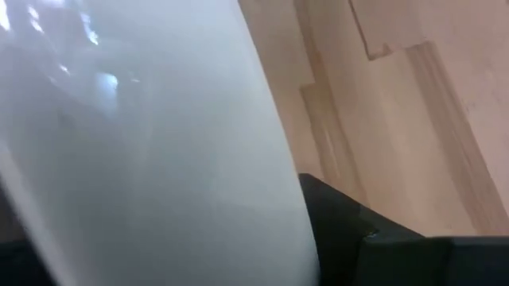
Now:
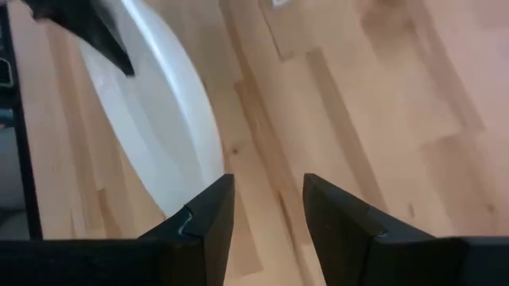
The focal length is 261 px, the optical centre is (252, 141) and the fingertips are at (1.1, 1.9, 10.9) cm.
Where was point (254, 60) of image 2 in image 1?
[332, 59]
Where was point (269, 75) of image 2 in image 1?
[350, 78]
